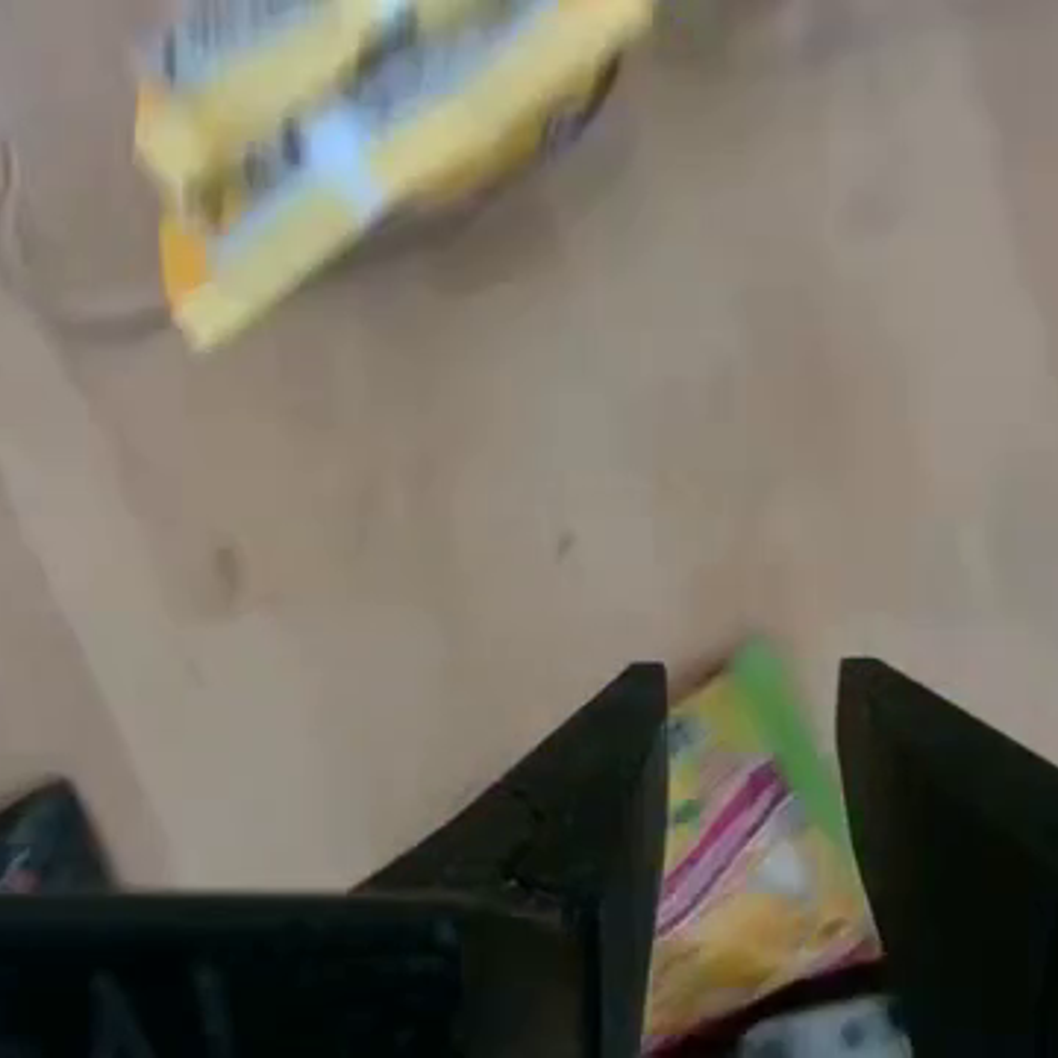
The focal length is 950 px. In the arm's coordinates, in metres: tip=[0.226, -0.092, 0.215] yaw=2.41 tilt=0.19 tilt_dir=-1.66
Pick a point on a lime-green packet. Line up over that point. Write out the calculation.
Lime-green packet: pixel (747, 839)
Going straight down, the gripper lands at: (762, 453)
Gap right in the picture ≈ -0.002 m
Gap up in the picture ≈ -0.137 m
Picture right, in the arm's axes = (cos(yaw), sin(yaw)) = (cos(2.41), sin(2.41)) = (-0.744, 0.668)
Picture up, in the arm's axes = (-sin(yaw), cos(yaw)) = (-0.668, -0.744)
Move = gap right * picture right + gap up * picture up = -0.002 * (-0.744, 0.668) + (-0.137) * (-0.668, -0.744) = (0.093, 0.101) m
Goal = tip + move = (0.226, -0.092) + (0.093, 0.101) = (0.319, 0.009) m
Length of the move = sqrt(0.093^2 + 0.101^2) = 0.137 m
Already lined up (within 0.02 m)? 0.137 >= 0.02, so no
